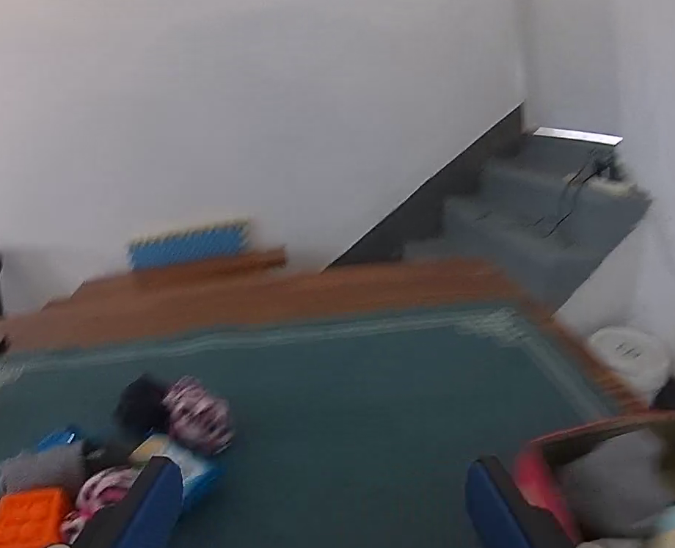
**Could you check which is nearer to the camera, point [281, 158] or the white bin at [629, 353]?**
the white bin at [629, 353]

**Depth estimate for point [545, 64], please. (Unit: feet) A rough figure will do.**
6ft

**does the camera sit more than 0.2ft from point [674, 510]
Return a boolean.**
true

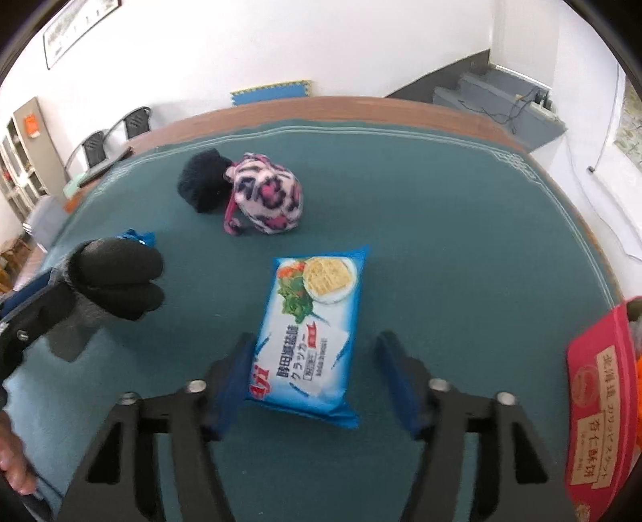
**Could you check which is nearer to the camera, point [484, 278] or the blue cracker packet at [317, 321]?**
the blue cracker packet at [317, 321]

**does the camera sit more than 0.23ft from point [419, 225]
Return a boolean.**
true

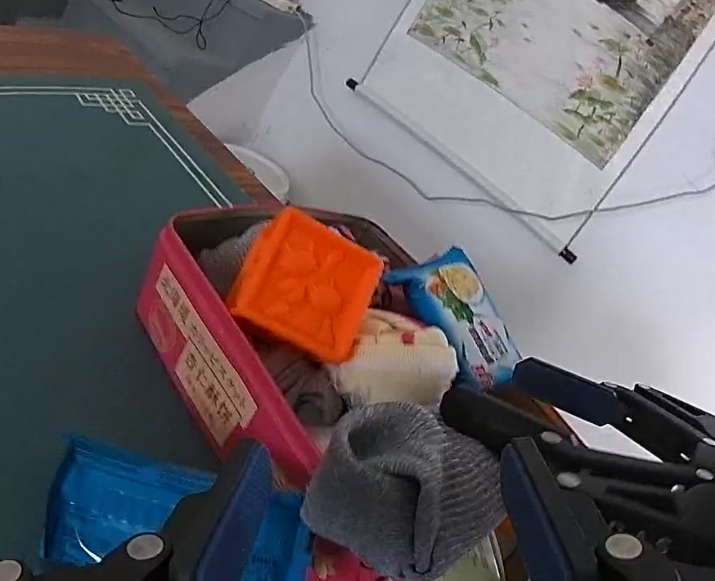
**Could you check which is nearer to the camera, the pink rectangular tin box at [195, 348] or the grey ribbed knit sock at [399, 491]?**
the grey ribbed knit sock

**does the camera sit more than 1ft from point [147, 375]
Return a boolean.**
false

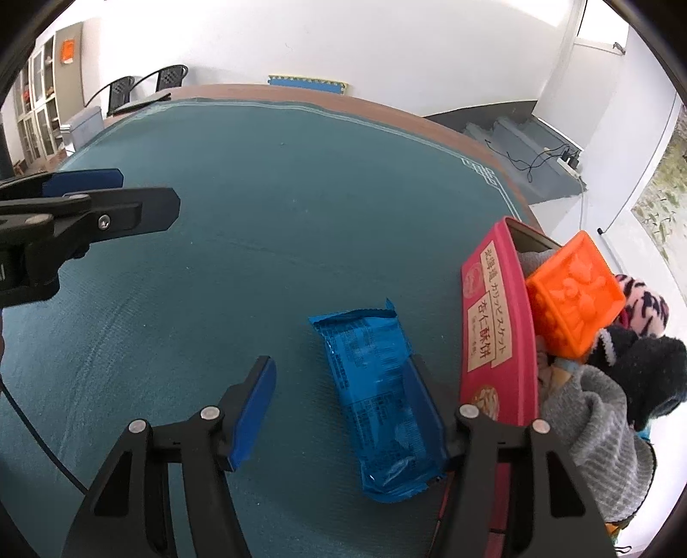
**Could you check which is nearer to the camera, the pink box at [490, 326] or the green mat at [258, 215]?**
the pink box

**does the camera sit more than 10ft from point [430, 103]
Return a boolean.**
false

